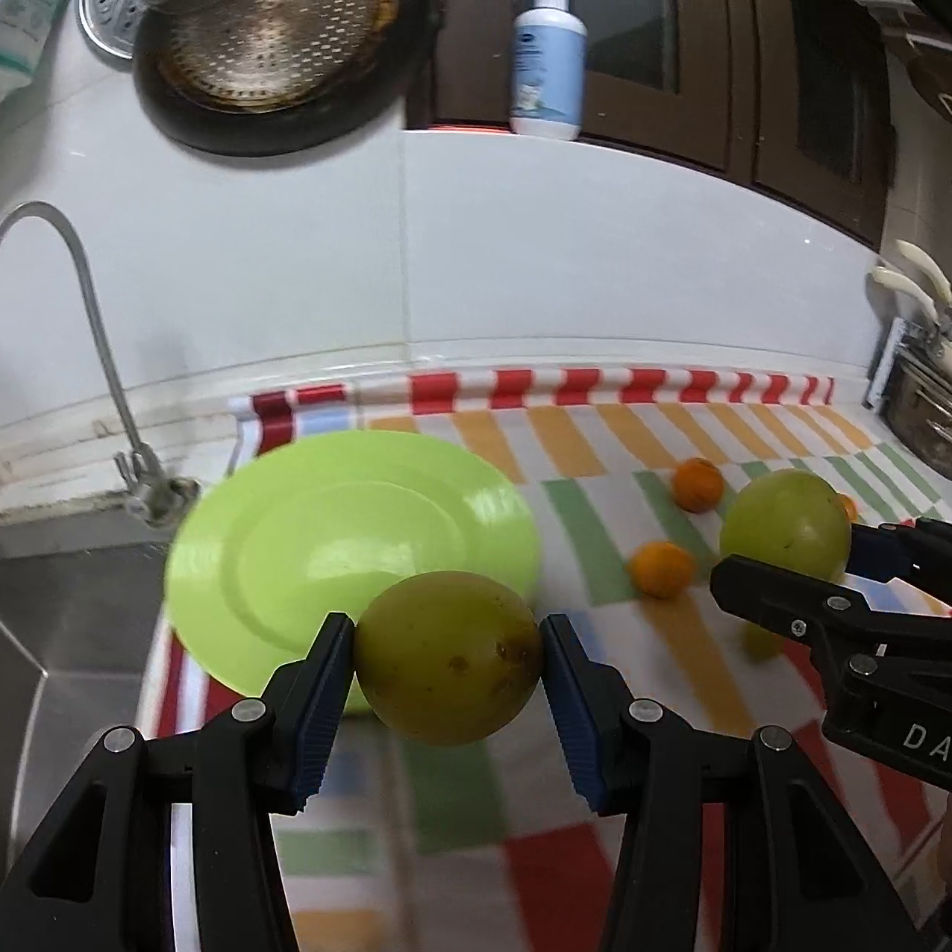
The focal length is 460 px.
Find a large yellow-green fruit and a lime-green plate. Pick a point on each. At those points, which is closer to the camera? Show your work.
Large yellow-green fruit: pixel (449, 647), depth ≈ 9.5 cm
Lime-green plate: pixel (316, 527), depth ≈ 28.5 cm
Comparison: 9.5 < 28.5
Closer to the camera: large yellow-green fruit
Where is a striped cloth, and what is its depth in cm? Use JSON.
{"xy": [424, 856], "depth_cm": 14.5}
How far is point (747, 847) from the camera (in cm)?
4.5
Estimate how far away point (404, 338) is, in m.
0.38
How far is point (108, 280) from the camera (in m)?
0.28
